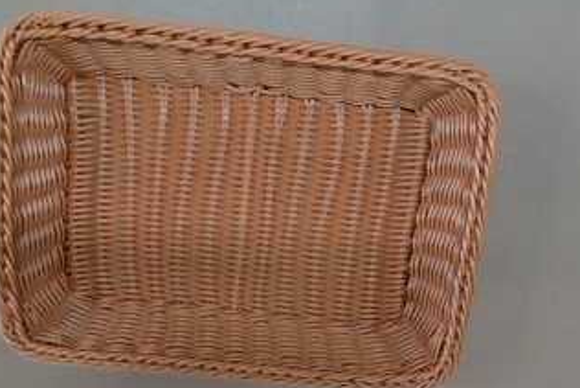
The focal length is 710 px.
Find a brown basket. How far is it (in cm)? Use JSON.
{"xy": [232, 203], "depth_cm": 55.4}
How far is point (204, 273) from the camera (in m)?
0.568
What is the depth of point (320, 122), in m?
0.541
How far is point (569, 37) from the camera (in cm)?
53.8
